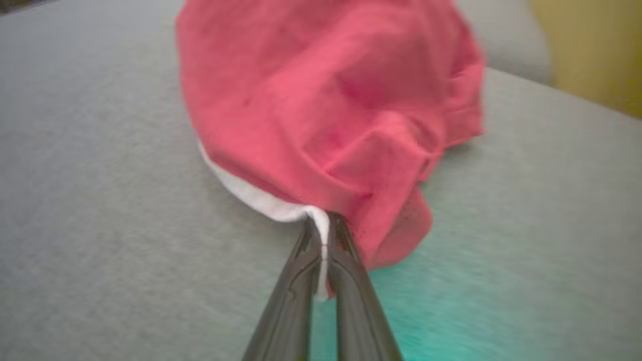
Query: Pixel (271, 204) — depth, in m? Just the number.
Result: 0.108
Query: In terms of distance from the camera, does pixel (530, 99) exceed the garment at (326, 100)? Write 1 for yes and 0 for no.
Result: 1
Query: how much further back is pixel (173, 134) compared to pixel (184, 301)
Answer in m. Just the number.
Result: 0.050
Query: Distance of pixel (264, 137) from the lens, in m? Just the number.
Result: 0.105
Query: If I'm looking through this camera, how far away is pixel (452, 20), in m? Just the number.
Result: 0.124
Query: Pixel (452, 20) and the garment at (326, 100): distance, in m? Just the number.
Result: 0.088
Query: At what distance from the camera does pixel (306, 14) appear, in m? Just the number.
Result: 0.107
